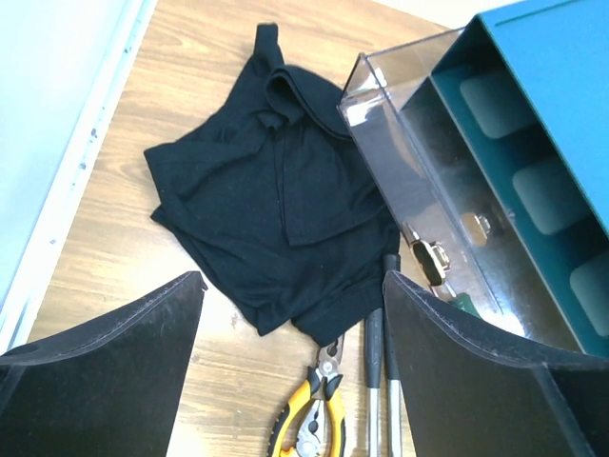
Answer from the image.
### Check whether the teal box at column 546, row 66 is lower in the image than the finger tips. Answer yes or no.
No.

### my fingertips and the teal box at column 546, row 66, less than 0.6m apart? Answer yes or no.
Yes.

